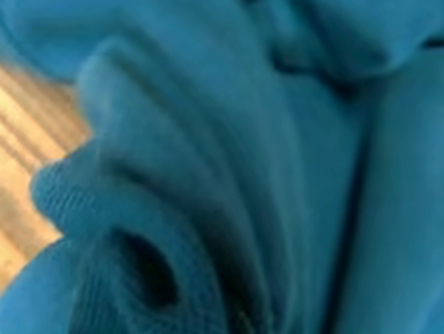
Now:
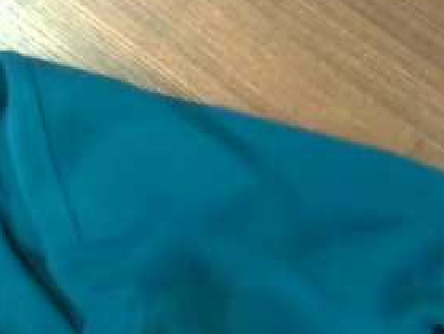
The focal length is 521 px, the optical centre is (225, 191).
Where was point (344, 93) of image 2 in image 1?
out of view
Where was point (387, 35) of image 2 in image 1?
out of view
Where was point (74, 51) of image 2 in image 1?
out of view
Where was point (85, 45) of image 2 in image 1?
out of view
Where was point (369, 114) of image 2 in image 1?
out of view
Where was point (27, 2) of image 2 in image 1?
out of view
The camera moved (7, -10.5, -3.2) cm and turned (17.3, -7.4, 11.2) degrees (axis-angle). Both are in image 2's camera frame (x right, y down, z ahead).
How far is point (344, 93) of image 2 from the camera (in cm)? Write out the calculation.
Match in image 1: out of view, so can't triangulate
Depth by eye: about 32.4 cm
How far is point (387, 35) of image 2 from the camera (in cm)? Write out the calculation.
Match in image 1: out of view, so can't triangulate
Depth by eye: about 33.2 cm
